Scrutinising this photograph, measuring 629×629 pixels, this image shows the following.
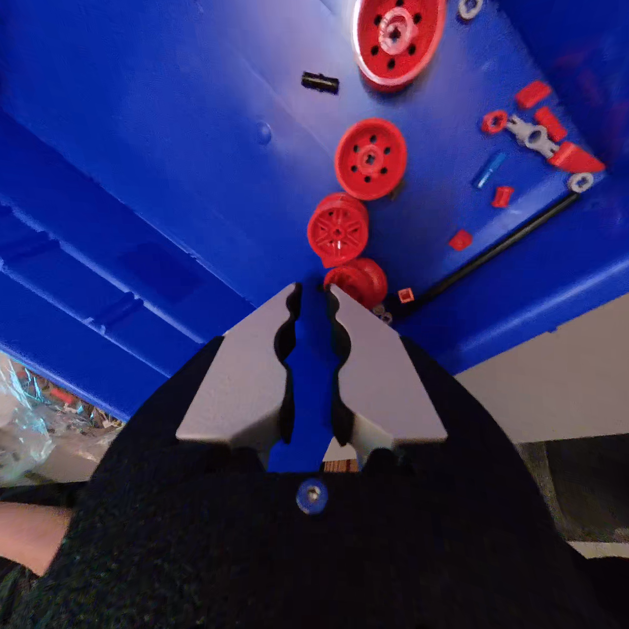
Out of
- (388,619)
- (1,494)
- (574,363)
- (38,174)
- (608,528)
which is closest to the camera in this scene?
(388,619)

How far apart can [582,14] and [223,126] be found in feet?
0.46

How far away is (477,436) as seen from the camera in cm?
6.4

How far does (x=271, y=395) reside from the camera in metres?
0.07

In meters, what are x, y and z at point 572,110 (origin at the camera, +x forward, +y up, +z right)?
(0.105, 0.081, 0.103)

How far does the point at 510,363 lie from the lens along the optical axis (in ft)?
0.60

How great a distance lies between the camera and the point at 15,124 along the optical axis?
0.15 m

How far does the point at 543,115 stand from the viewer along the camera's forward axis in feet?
0.35

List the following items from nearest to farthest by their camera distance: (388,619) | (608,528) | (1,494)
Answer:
(388,619) < (608,528) < (1,494)

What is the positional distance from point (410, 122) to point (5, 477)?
3.344 feet

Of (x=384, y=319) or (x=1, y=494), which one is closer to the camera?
(x=384, y=319)

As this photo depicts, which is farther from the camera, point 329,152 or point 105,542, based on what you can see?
point 329,152

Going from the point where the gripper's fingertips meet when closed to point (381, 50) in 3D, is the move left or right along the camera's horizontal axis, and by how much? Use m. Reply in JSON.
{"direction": "right", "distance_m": 0.026}

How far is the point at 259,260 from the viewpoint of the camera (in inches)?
6.86

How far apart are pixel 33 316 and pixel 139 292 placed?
0.04 m

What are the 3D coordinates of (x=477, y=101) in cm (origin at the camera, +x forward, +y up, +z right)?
(11.2, 9.0, 6.9)

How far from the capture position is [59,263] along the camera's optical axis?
0.424 ft

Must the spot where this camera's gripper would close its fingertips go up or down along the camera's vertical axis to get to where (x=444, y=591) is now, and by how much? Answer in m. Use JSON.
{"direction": "down", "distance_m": 0.056}

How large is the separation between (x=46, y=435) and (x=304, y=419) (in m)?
0.39

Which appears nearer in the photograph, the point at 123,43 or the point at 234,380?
the point at 234,380

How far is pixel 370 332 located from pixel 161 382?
10.6 cm

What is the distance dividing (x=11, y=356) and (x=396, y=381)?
5.79 inches

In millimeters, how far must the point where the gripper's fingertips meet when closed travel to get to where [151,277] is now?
96

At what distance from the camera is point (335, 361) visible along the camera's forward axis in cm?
20.7

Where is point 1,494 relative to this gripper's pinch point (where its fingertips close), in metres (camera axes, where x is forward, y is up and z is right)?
(0.490, -0.453, -0.761)

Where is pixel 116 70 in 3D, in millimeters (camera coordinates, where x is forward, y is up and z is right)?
(131, 122, -99)

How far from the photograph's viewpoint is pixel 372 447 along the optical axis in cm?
6.9
